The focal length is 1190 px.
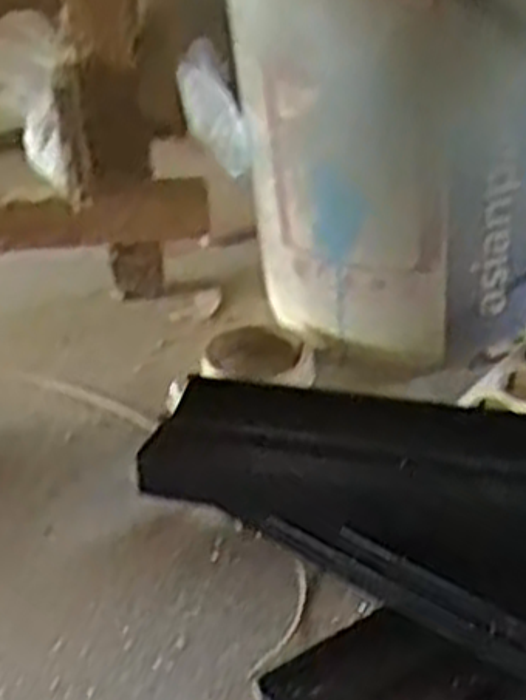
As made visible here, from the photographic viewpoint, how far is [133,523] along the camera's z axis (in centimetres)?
84.8

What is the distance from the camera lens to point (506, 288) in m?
0.96

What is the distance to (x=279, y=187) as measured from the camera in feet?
3.16

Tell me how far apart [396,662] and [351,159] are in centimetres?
39.3

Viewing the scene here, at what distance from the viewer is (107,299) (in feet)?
3.60

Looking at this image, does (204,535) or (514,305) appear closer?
(204,535)

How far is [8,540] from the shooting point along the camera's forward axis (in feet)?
2.78

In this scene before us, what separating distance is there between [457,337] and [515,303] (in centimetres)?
5.5

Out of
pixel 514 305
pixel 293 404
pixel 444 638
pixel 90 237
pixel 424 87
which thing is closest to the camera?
pixel 444 638

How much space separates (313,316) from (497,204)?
182 millimetres

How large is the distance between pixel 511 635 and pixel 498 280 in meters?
0.36

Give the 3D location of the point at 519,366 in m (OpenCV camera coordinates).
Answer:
(0.191, 0.012, 0.880)

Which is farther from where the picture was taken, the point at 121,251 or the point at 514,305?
the point at 121,251

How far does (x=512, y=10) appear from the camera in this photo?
32.36 inches

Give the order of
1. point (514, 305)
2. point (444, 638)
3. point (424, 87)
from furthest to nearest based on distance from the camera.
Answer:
point (514, 305) → point (424, 87) → point (444, 638)

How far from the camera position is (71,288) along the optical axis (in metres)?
1.09

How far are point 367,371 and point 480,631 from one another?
368 mm

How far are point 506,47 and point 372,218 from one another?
0.16 m

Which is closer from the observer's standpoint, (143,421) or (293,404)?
(293,404)

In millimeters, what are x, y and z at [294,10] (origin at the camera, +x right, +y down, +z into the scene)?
(24, -233, 859)

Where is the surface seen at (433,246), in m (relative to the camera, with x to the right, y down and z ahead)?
(0.134, -0.081, 0.940)

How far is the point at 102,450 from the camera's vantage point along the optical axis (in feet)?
2.99

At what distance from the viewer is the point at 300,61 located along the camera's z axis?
2.878ft
